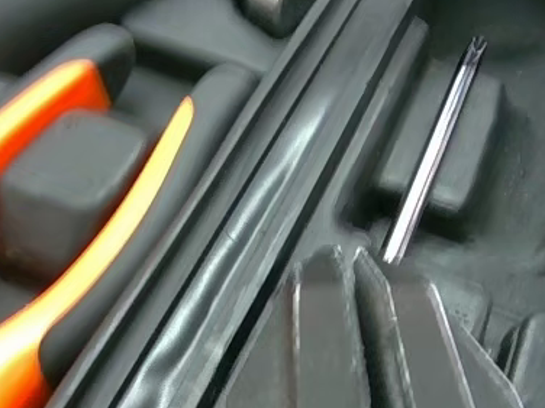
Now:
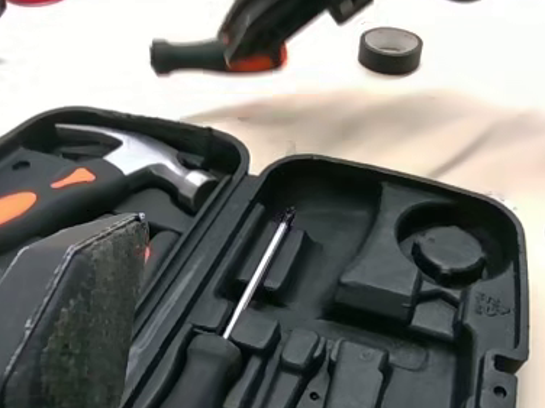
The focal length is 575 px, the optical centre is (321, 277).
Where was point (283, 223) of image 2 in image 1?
[466, 67]
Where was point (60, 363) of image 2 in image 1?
on the gripper
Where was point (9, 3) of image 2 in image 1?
out of view
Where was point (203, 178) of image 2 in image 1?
out of view
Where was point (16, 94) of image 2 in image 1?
out of view
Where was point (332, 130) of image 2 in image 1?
out of view
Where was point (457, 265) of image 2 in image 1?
out of view
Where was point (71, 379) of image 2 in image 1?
on the gripper
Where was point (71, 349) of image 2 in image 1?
on the gripper
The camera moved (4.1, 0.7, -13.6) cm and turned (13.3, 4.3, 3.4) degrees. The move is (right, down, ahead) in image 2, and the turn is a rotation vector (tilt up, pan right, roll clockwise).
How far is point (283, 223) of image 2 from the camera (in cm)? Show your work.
Match in image 1: (466, 67)
Lens distortion: small
With the camera's turn undone = (466, 67) rotated by (-13.3, -4.3, -3.4) degrees = (406, 204)
Disparity in x = 406 - 283 = 123 px
Pixels from centre = 406 - 321 = 85 px
Depth = (focal length * move right - pixels from centre * move ahead) / disparity = (575 * 4.1 - 85 * (-13.6)) / 123 = (2357.5 - (-1156)) / 123 = 3513.5 / 123 = 28.6 cm
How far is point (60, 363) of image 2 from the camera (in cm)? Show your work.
Match in image 1: it moves with the camera, so can't triangulate
Estimated depth ~ 6.5 cm
